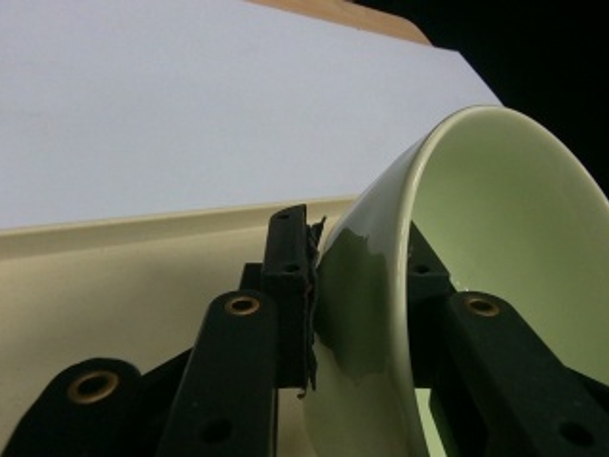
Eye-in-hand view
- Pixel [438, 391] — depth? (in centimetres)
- Estimated at 7.4 cm.
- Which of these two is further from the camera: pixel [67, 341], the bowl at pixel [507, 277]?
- The bowl at pixel [507, 277].
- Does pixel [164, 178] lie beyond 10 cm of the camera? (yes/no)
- yes
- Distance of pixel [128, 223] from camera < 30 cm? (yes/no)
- yes
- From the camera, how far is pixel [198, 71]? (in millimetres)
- Roughly 289 mm.
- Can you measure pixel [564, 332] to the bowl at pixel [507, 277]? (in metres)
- That's roughly 0.031 m.
